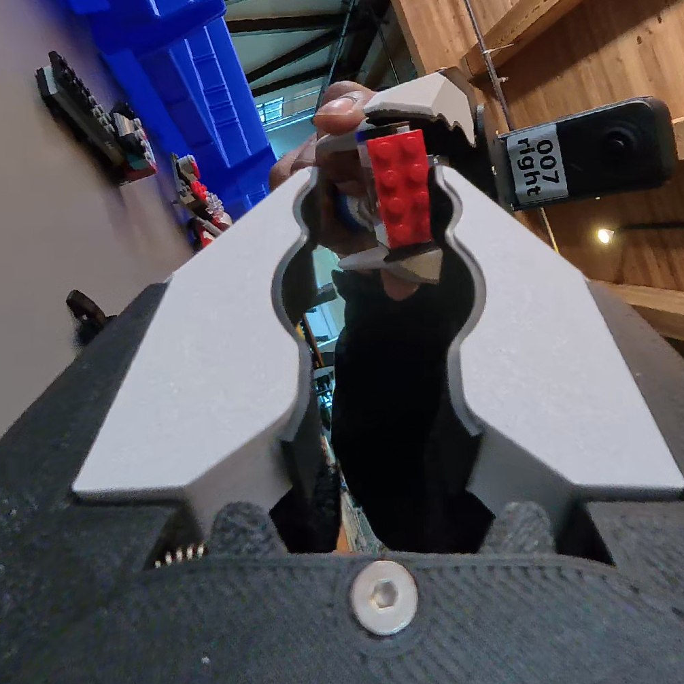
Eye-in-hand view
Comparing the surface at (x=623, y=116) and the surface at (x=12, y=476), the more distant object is the surface at (x=623, y=116).
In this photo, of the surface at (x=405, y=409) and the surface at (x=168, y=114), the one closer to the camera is the surface at (x=405, y=409).
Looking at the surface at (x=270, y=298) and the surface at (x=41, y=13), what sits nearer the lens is the surface at (x=270, y=298).
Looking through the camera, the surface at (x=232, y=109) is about 59.7 centimeters away.
